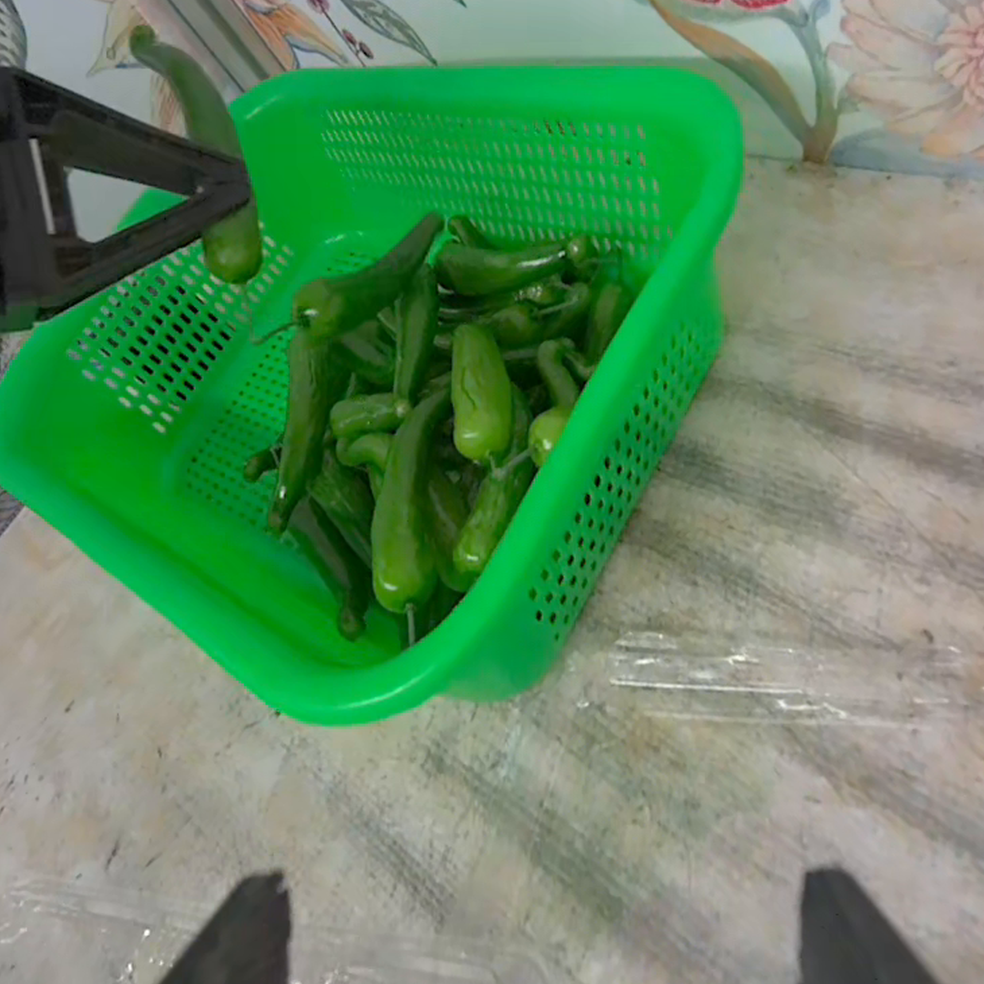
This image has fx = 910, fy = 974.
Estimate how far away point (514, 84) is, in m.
0.405
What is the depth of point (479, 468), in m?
0.331
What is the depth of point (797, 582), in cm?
32.8
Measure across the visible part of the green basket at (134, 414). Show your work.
Actual span ≈ 26.5 cm
Opposite edges: (183, 631), (648, 69)
Span in pixels = √((648 - 183)² + (631 - 69)²) = 729 px
